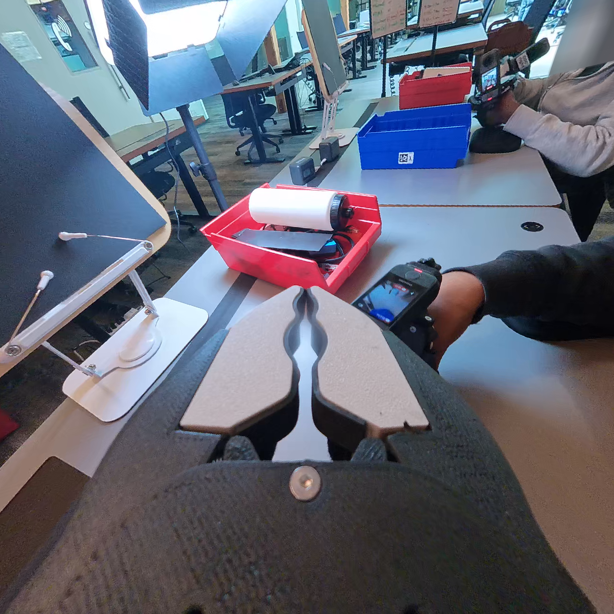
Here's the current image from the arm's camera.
> From the camera, how far is the flat black slab @ 282,240? Tell me briefly.
Maybe 19.9 in.
> Are the camera and the red bin @ 282,265 more than 40 in apart?
no
> Compare the depth of the white bottle @ 295,209 and the blue bin @ 415,139; which is closer to the camera? Answer in a sentence.
It looks like the white bottle is nearer.
> depth from camera for the surface at 387,301
Tell me briefly.
About 8.2 in.
> Which one is more distant from the lens: the grey worktop @ 465,186 or the white stand @ 133,352? Tell me briefly.
Farther: the grey worktop
> The surface at 360,115 — depth? Answer in a sentence.
I'd say 49.7 in.
> Tell me the distance between the flat black slab @ 282,240 and the red bin @ 282,265. Answer in a sentence.
It's about 3.5 in.
> distance camera the surface at 78,16
Tell me briefly.
Somewhere near 135.4 in.
